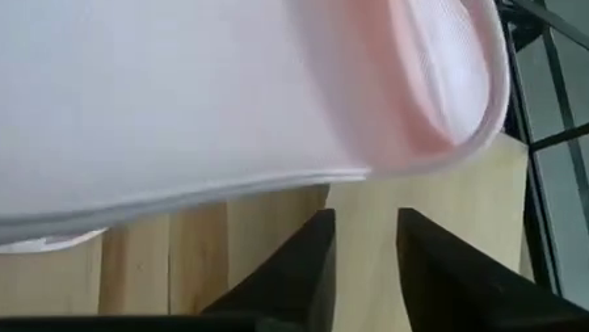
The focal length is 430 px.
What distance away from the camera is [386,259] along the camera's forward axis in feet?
1.090

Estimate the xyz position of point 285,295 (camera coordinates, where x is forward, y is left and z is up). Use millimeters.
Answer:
(64, 1, -19)

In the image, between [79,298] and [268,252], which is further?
[268,252]

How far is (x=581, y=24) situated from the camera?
2.110 metres

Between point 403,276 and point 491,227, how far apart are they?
1.049ft

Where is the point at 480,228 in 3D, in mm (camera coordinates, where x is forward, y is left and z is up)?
(371, -168, -57)

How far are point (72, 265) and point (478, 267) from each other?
301 millimetres

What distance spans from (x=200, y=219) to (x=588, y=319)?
31.8 cm

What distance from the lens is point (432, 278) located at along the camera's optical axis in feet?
0.255

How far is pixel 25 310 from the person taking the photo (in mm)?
290

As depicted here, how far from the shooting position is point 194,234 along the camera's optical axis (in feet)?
1.099

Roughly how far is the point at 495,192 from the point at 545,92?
70.74 inches

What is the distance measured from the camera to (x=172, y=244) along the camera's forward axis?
0.328 metres

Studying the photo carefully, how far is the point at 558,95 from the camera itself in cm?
188.7

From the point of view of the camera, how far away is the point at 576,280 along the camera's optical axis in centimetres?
163.0

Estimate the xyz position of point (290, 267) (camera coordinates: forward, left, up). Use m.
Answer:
(0.074, 0.000, -0.017)

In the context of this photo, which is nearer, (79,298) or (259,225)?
(79,298)

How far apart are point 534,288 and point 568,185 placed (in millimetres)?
2045

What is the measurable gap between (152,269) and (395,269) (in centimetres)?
18.3

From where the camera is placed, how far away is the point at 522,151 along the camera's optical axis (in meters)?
0.412
